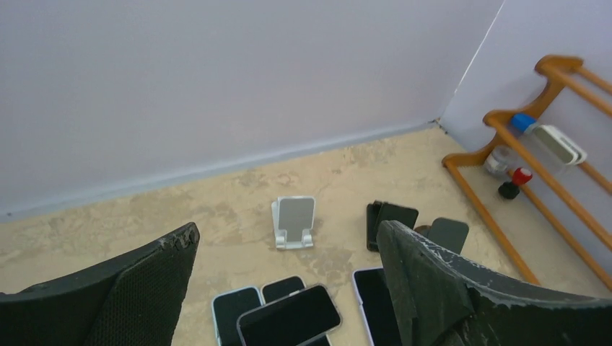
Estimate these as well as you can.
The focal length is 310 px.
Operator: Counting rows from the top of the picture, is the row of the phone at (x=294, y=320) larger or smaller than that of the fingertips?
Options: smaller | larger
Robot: larger
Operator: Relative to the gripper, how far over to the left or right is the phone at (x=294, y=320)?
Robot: 0.017 m to the left
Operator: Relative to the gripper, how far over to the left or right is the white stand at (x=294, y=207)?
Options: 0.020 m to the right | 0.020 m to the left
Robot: 0.020 m to the left
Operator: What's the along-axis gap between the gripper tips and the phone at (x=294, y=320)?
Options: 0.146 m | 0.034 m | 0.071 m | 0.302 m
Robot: 0.071 m
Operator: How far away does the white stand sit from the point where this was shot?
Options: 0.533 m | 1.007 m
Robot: 0.533 m
